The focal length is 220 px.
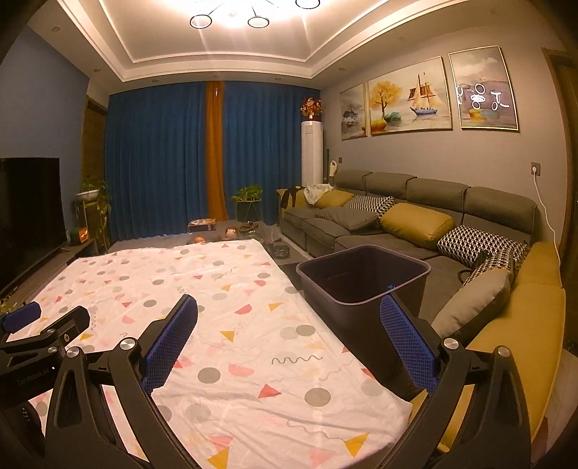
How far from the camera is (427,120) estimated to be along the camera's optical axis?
167.4 cm

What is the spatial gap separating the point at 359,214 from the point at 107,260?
1.95 m

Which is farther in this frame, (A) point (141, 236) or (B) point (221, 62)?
(A) point (141, 236)

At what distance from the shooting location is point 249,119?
317.2 centimetres

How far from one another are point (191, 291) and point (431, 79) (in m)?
2.55

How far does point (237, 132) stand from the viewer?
3.17m

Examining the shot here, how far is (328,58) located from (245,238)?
290.5cm

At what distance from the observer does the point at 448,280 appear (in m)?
0.94

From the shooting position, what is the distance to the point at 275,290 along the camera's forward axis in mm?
488

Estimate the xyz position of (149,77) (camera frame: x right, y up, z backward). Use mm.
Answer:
(-1972, 2280, -2120)

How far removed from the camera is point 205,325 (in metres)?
0.36

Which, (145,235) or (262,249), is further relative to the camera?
(145,235)

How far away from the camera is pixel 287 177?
11.927 feet

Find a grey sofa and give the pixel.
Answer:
[361,242]

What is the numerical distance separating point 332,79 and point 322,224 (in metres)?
2.54

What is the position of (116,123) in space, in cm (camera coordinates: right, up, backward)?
(-265.8, 175.2, -237.3)

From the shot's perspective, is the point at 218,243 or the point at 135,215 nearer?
the point at 218,243

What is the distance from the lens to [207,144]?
3.05 m
